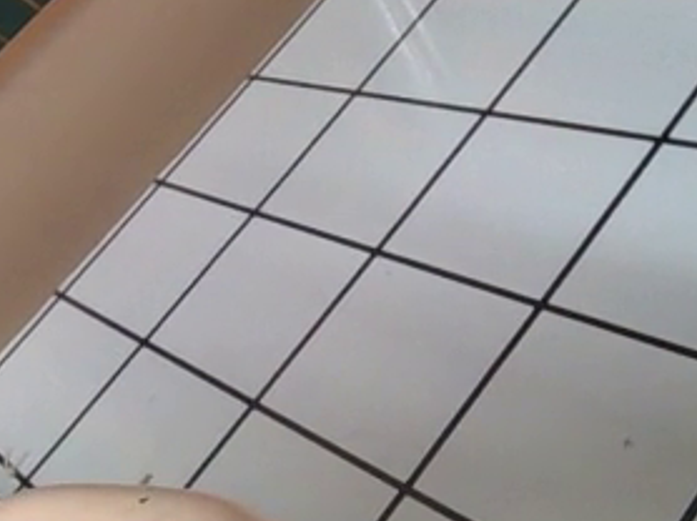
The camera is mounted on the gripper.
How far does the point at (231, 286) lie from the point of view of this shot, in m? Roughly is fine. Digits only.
0.54
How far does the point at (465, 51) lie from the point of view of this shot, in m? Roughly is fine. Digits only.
0.59
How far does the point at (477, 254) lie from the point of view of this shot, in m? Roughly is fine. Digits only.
0.48
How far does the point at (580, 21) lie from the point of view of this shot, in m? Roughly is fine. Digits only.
0.56
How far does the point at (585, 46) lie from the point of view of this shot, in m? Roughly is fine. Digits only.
0.55
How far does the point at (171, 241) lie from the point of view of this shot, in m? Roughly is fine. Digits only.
0.60
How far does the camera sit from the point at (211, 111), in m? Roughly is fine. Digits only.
0.68
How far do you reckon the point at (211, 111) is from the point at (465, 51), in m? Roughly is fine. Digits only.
0.18
